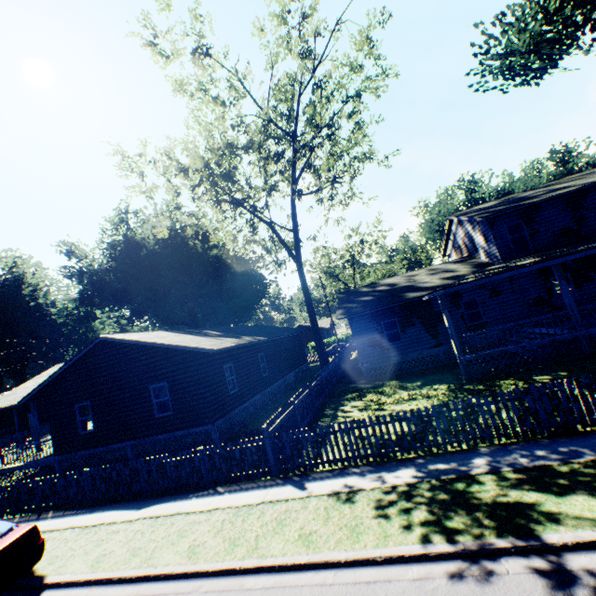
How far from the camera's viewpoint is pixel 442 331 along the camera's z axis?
19.0m

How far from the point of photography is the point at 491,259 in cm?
1962

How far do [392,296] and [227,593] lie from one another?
17338 millimetres

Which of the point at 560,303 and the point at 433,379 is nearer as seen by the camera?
the point at 433,379

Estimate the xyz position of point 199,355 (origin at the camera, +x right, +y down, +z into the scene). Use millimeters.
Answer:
(-4860, 2833, 14742)

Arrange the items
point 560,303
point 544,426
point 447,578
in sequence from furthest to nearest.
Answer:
point 560,303, point 544,426, point 447,578

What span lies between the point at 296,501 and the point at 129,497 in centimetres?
723

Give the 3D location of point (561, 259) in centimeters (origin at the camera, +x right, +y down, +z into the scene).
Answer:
(1174, -172, 1330)

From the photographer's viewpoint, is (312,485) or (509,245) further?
(509,245)

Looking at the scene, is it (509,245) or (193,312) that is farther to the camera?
(193,312)

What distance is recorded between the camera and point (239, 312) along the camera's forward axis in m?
40.3

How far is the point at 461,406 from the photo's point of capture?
8.05 m

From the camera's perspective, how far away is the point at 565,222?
57.8ft

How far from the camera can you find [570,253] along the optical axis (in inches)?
518

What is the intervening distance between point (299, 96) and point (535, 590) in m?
28.0

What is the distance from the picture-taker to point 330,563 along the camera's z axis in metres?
5.27

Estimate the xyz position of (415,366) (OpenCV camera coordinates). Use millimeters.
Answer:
(7641, 4439, 19328)

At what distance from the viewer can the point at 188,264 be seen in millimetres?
33875

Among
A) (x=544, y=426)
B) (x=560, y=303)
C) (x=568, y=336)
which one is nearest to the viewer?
(x=544, y=426)

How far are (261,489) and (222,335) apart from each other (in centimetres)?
1242

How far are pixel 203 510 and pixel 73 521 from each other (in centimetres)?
527

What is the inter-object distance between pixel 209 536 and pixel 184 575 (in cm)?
98

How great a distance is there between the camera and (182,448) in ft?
50.1
